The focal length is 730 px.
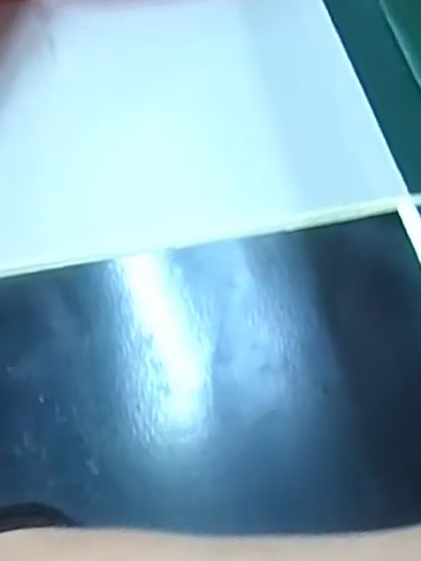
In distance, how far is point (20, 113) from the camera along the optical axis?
47.0 cm

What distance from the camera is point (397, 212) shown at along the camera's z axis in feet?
1.280

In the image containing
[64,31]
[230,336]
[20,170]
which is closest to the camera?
[230,336]

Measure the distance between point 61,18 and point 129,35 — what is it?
72mm

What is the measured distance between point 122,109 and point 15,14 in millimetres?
134

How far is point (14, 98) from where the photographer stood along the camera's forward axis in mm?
477

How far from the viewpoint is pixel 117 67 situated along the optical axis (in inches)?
18.72

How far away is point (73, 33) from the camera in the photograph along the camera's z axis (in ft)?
1.669

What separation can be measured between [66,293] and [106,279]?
0.068 feet

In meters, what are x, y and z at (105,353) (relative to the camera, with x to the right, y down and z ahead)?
(-0.049, 0.035, 0.352)

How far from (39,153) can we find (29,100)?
0.113 ft

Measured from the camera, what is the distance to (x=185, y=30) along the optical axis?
0.487 meters

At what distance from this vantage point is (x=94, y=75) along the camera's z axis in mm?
475

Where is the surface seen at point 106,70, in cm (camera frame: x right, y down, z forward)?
(-6.2, -12.7, 47.5)

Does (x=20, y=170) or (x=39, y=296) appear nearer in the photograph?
(x=39, y=296)

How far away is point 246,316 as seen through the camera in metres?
0.357

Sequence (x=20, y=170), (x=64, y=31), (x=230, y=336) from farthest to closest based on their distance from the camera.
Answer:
1. (x=64, y=31)
2. (x=20, y=170)
3. (x=230, y=336)

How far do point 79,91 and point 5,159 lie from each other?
6.3cm

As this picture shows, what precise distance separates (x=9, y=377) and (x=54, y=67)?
0.740 feet

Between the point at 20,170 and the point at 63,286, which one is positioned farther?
the point at 20,170

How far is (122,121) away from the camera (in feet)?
1.565

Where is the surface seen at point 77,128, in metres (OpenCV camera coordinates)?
(-0.079, -0.091, 0.471)

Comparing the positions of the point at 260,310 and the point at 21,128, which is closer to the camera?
the point at 260,310
